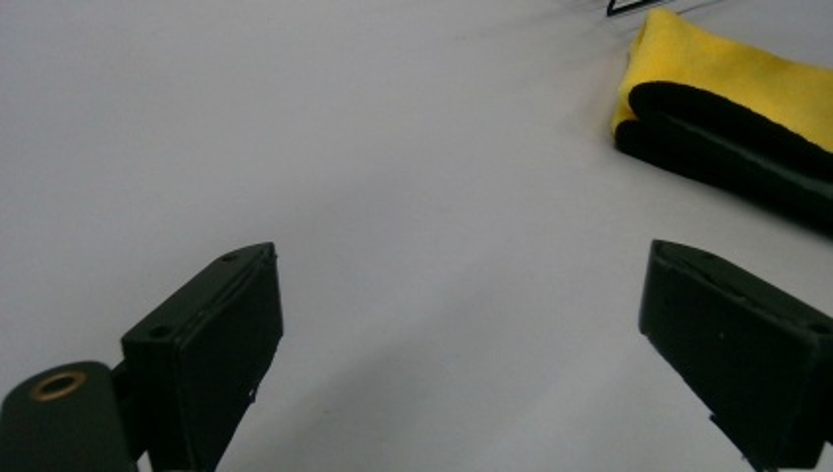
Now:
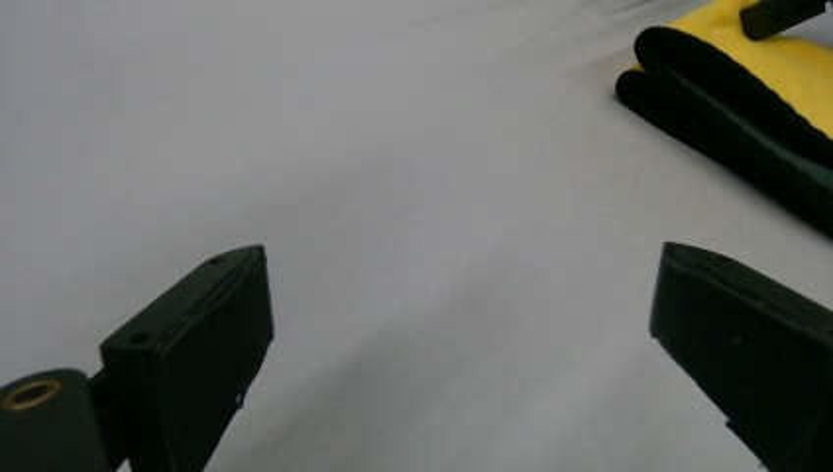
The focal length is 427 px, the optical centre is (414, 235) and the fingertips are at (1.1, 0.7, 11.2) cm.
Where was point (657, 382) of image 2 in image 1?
[653, 384]
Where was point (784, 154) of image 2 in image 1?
[790, 176]
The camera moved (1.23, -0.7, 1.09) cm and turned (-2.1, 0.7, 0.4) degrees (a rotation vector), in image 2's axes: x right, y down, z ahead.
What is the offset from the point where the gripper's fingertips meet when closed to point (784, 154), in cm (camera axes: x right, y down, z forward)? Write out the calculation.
Match in image 1: (790, 176)
Lens distortion: small
Without the rotation = (790, 176) rotated by (2.1, -0.7, -0.4) degrees = (783, 158)
Shift in y = 158 - 154 = 4 px, too small to triangulate
Depth ≈ 19.6 cm
Right of the camera ≈ 17.2 cm
Down from the camera ≈ -3.8 cm
From the fingertips = (right, down, depth) - fingertips = (17.2, -3.8, 19.6) - (1.1, 0.7, 11.2) = (16.1, -4.5, 8.4) cm
Between the fingers? no
